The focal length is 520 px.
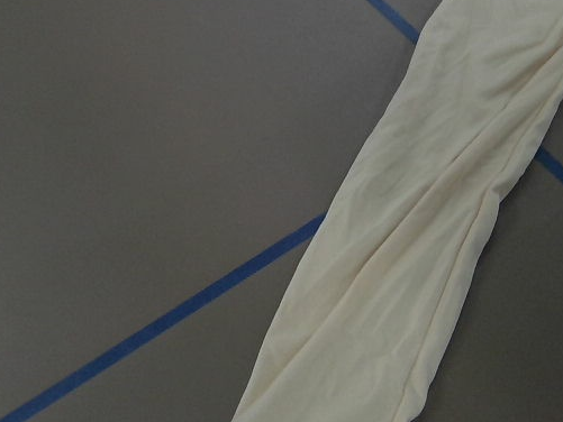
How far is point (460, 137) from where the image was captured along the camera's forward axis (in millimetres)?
363

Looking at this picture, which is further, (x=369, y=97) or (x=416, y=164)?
(x=369, y=97)

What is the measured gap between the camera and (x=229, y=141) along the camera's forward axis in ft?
1.281

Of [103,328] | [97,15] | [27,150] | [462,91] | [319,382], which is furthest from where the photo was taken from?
[97,15]

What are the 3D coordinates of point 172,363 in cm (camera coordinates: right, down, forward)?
(-6.9, 9.6, 32.9)

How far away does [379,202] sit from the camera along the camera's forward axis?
348 mm

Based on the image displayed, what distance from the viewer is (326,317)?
0.321m

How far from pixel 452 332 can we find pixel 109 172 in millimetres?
265

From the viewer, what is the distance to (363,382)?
30.3 centimetres

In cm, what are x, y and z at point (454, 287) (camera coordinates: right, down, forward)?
(10.4, 4.6, 31.7)

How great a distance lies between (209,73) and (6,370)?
0.261 meters

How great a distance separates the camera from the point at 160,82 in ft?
1.386

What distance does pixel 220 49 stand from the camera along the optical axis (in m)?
0.428

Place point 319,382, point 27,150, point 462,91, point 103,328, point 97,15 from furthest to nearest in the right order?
point 97,15
point 27,150
point 462,91
point 103,328
point 319,382

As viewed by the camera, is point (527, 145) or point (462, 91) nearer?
point (527, 145)

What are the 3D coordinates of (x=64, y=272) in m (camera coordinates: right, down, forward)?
(-0.152, 0.043, 0.365)

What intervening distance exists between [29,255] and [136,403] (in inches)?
5.38

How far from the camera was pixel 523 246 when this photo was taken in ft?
1.083

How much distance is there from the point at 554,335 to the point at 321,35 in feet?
0.897

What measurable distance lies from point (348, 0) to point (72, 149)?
0.254 meters

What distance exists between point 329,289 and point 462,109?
16.2 cm

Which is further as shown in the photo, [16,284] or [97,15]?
[97,15]

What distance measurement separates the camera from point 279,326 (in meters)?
0.324
